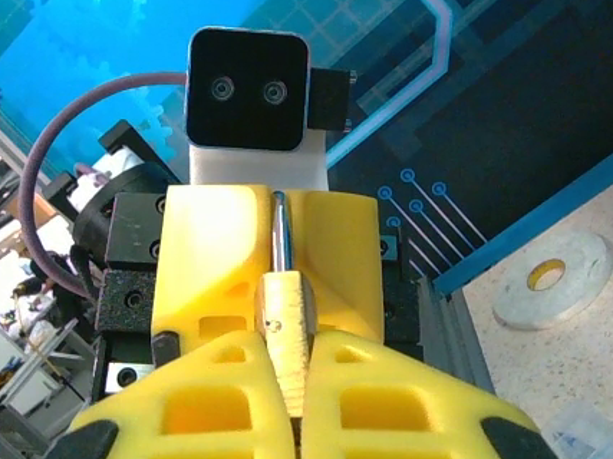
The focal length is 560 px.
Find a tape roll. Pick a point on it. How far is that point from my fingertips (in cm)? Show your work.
Where the fingertips would meet: pixel (298, 356), depth ≈ 9.3 cm
Tape roll: pixel (557, 277), depth ≈ 54.3 cm
Forward = object depth − fingertip depth = 54.3 − 9.3 = 45.0 cm
Right of the fingertips ≈ 25.8 cm
Down from the fingertips ≈ 9.2 cm
Distance = √(forward² + right² + down²) = √(45.0² + 25.8² + 9.2²) = 52.7 cm
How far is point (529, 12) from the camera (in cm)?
63.9
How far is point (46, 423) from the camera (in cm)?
358.3
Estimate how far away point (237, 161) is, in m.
0.195
